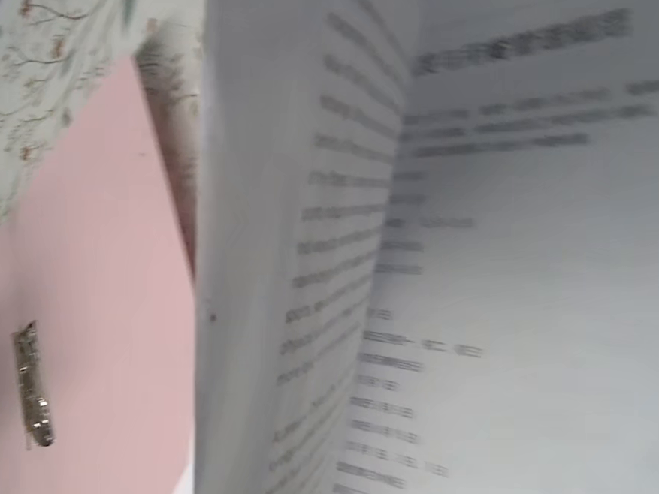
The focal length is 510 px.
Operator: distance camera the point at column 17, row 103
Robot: ~16.9in
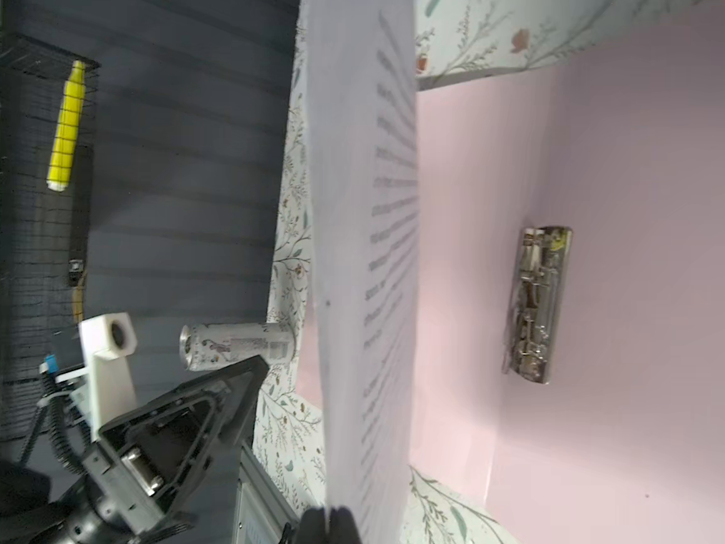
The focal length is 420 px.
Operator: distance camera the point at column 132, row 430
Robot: ~9.4in
